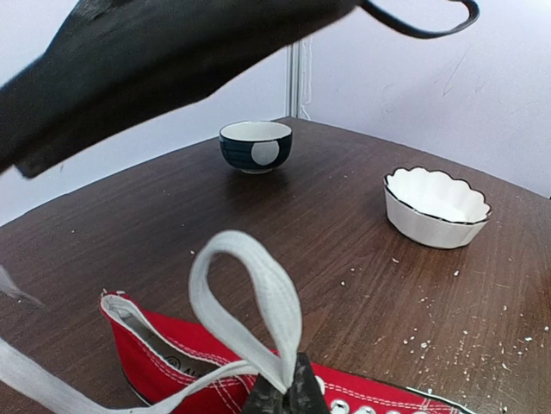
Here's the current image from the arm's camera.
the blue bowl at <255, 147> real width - 4.0 in
